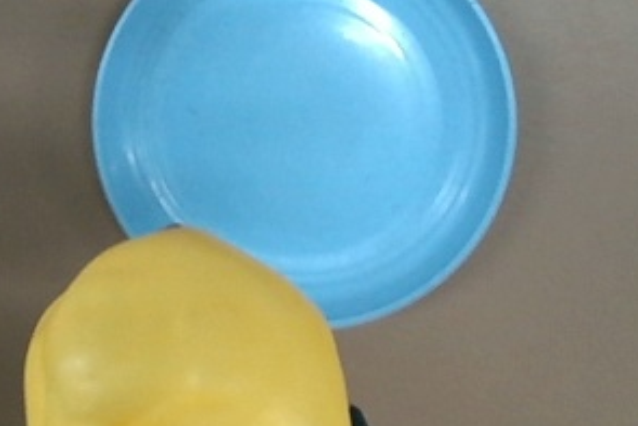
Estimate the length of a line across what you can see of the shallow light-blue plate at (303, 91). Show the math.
True span: about 19.4 cm
Opposite edges: (120, 20), (503, 191)
Span in pixels = sqrt((503 - 120)^2 + (191 - 20)^2) = 419 px
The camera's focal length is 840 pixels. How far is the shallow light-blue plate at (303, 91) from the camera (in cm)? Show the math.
Depth = focal length * true span / span in pixels = 840 * 19.4 / 419 = 38.9 cm
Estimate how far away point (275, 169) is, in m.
0.407
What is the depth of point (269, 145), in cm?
40.5
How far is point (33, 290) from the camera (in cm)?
44.0
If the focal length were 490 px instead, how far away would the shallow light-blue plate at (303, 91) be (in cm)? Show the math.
Depth = focal length * true span / span in pixels = 490 * 19.4 / 419 = 22.7 cm
